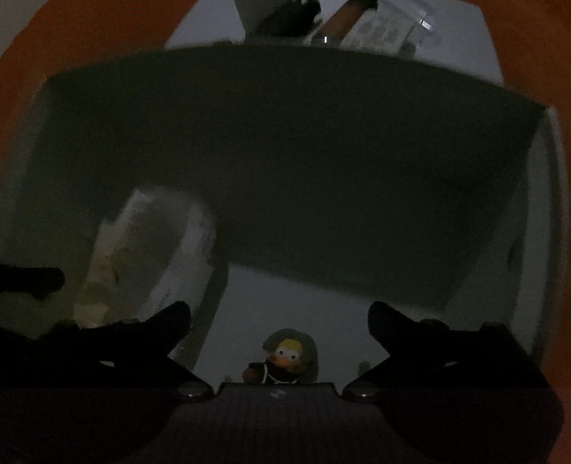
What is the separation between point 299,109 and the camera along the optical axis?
0.658 ft

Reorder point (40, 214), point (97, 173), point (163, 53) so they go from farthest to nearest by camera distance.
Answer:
point (97, 173), point (40, 214), point (163, 53)

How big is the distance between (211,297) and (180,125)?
16.3cm

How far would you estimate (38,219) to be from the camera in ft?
0.669

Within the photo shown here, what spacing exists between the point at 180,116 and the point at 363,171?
6.74 inches

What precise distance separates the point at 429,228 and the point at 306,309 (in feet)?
0.393

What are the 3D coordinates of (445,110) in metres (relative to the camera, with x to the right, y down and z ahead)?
(0.099, -0.076, 0.150)

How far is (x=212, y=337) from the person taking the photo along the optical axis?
0.234 meters

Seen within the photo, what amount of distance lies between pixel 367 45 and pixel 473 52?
5.17 inches

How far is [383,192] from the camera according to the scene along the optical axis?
9.12 inches

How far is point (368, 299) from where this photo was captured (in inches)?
8.55

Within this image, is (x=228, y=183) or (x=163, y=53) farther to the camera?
(x=228, y=183)

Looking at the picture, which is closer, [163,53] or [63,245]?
[163,53]

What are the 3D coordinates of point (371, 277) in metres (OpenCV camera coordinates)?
(0.067, 0.035, 0.220)

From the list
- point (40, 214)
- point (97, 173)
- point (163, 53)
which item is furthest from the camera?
point (97, 173)

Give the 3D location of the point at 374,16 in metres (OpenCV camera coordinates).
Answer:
(0.096, -0.234, 0.244)

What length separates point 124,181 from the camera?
0.285 meters

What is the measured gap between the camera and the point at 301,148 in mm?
250

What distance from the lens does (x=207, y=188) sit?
0.262 m

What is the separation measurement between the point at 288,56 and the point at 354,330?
199mm

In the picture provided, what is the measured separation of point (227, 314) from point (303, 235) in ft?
0.300

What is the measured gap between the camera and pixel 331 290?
0.736 ft

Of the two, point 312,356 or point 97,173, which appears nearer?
point 312,356
